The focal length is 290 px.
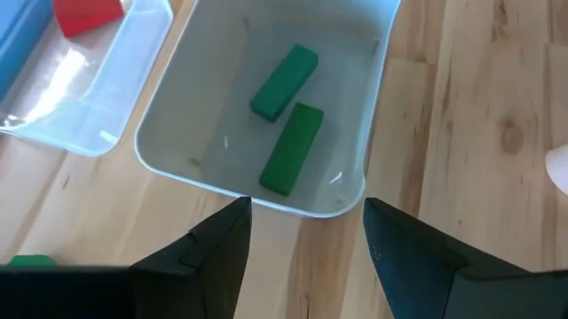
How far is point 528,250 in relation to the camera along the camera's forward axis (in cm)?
21.1

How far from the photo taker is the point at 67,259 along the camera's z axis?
0.768ft

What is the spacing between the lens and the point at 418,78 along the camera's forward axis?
261 mm

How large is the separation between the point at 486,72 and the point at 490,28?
4.9cm

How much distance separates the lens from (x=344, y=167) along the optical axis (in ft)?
0.78

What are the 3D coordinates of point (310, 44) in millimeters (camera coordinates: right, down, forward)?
(23, -113, 275)

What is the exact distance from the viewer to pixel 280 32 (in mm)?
281

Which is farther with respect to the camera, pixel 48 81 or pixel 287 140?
pixel 48 81

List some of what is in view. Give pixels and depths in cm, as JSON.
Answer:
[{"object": "white tray", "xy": [169, 159], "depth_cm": 20.3}]

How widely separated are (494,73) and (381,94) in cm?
10.4

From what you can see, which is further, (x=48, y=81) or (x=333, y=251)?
(x=48, y=81)

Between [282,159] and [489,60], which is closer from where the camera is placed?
[282,159]

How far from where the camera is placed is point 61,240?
9.40 inches

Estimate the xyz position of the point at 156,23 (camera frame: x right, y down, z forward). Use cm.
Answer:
(-12.9, -13.8, 28.4)

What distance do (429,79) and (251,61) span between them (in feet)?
0.54

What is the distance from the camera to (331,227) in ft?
0.74

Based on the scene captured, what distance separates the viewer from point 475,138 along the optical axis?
24.0cm

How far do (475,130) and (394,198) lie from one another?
93 millimetres
